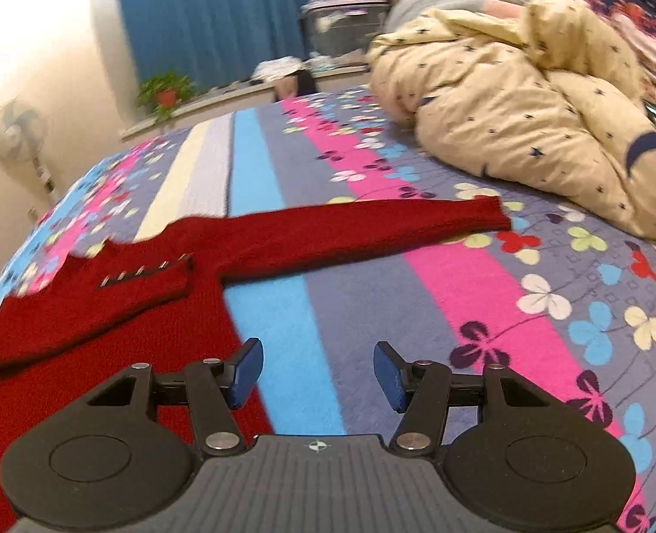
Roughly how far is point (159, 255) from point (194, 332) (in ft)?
0.606

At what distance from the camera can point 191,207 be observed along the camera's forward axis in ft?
2.042

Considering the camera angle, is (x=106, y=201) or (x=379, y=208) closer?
(x=379, y=208)

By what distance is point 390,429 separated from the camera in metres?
0.231

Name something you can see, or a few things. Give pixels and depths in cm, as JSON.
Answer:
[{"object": "cream star-print duvet", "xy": [517, 111], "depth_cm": 43.9}]

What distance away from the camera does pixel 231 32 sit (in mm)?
1937

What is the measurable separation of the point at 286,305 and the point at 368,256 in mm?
121

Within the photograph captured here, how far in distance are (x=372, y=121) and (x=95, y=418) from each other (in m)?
1.013

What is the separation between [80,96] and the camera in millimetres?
1395

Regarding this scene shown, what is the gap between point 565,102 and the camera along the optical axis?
404 millimetres

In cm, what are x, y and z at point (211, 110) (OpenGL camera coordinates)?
(-72.2, 98.1, -177.8)

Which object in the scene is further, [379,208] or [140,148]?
[140,148]

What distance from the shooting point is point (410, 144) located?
73.5 cm

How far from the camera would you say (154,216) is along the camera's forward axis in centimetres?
62.2

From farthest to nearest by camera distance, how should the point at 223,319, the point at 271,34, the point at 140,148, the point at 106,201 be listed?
the point at 271,34 → the point at 140,148 → the point at 106,201 → the point at 223,319

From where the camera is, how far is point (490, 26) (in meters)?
0.445

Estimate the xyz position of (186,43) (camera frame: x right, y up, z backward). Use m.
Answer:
(-1.076, 1.743, -1.904)

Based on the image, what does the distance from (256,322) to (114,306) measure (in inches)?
8.10
